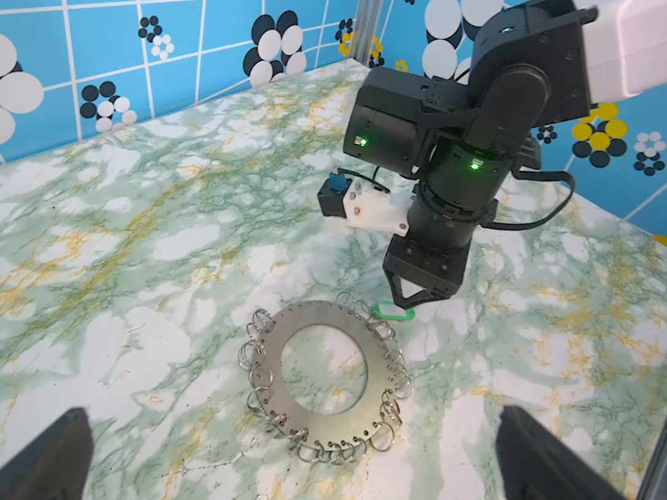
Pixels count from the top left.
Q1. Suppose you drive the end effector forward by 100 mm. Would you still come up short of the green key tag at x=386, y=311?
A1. Yes

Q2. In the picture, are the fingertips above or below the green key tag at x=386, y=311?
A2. The fingertips appear below the green key tag at x=386, y=311 in the picture.

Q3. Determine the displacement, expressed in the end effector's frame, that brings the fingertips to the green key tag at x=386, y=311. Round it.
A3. It's 11 cm to the right, 23 cm down and 29 cm forward in the gripper's frame.

